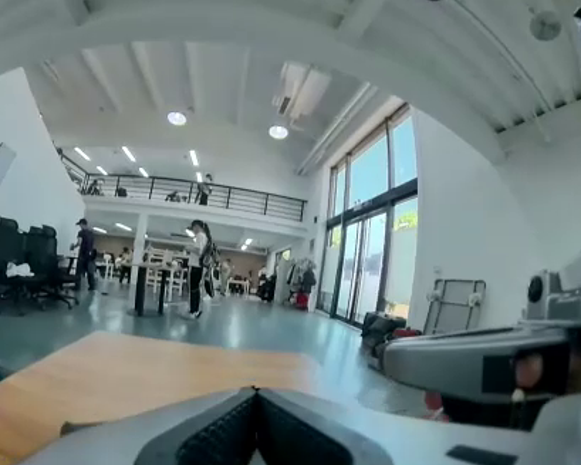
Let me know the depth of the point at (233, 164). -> I'd estimate 19.4 ft.
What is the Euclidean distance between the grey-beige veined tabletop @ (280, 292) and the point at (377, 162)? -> I can't see the grey-beige veined tabletop here.
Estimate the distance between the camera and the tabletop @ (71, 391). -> 0.9 ft or so.
